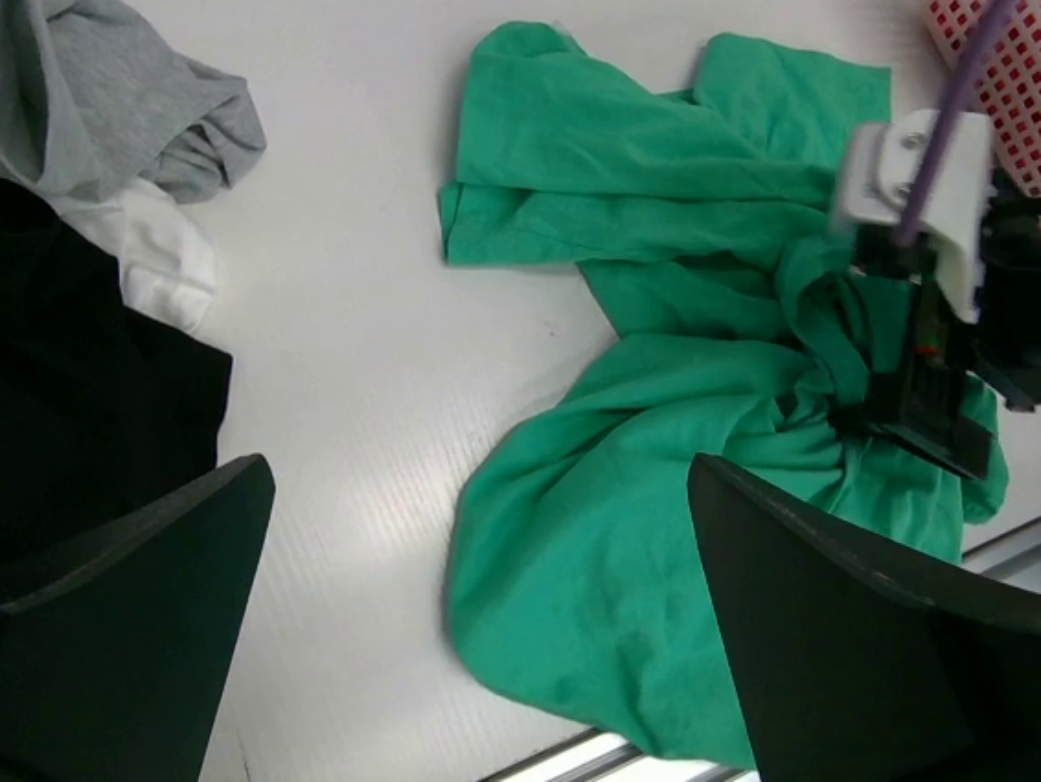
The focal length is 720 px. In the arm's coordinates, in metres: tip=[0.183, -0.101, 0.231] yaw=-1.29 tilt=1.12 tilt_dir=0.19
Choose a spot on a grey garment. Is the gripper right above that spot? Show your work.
Grey garment: pixel (70, 135)
Spot straight below the gripper: (399, 517)
Error right in the image ≈ -0.133 m
Error up in the image ≈ 0.131 m
Image right, in the arm's axes = (cos(yaw), sin(yaw)) = (cos(-1.29), sin(-1.29)) = (0.277, -0.961)
Image up, in the arm's axes = (-sin(yaw), cos(yaw)) = (0.961, 0.277)
Move = error right × image right + error up × image up = -0.133 × (0.277, -0.961) + 0.131 × (0.961, 0.277) = (0.089, 0.164) m
New position = tip + move = (0.183, -0.101) + (0.089, 0.164) = (0.272, 0.063) m
Length of the move = √(0.089² + 0.164²) = 0.187 m
Lined up (within 0.02 m)? 0.187 ≥ 0.02, so no
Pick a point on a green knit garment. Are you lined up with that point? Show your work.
Green knit garment: pixel (685, 199)
Spot straight below the gripper: (399, 517)
Error right in the image ≈ 0.148 m
Error up in the image ≈ 0.171 m
Image right, in the arm's axes = (cos(yaw), sin(yaw)) = (cos(-1.29), sin(-1.29)) = (0.277, -0.961)
Image up, in the arm's axes = (-sin(yaw), cos(yaw)) = (0.961, 0.277)
Move = error right × image right + error up × image up = 0.148 × (0.277, -0.961) + 0.171 × (0.961, 0.277) = (0.205, -0.095) m
New position = tip + move = (0.183, -0.101) + (0.205, -0.095) = (0.388, -0.196) m
Length of the move = √(0.205² + (-0.095)²) = 0.226 m
Lined up (within 0.02 m)? 0.226 ≥ 0.02, so no
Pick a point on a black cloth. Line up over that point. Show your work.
Black cloth: pixel (54, 409)
Spot straight below the gripper: (399, 517)
Error right in the image ≈ -0.152 m
Error up in the image ≈ 0.041 m
Image right, in the arm's axes = (cos(yaw), sin(yaw)) = (cos(-1.29), sin(-1.29)) = (0.277, -0.961)
Image up, in the arm's axes = (-sin(yaw), cos(yaw)) = (0.961, 0.277)
Move = error right × image right + error up × image up = -0.152 × (0.277, -0.961) + 0.041 × (0.961, 0.277) = (-0.003, 0.157) m
New position = tip + move = (0.183, -0.101) + (-0.003, 0.157) = (0.180, 0.056) m
Length of the move = √((-0.003)² + 0.157²) = 0.157 m
Lined up already (within 0.02 m)? 0.157 ≥ 0.02, so no
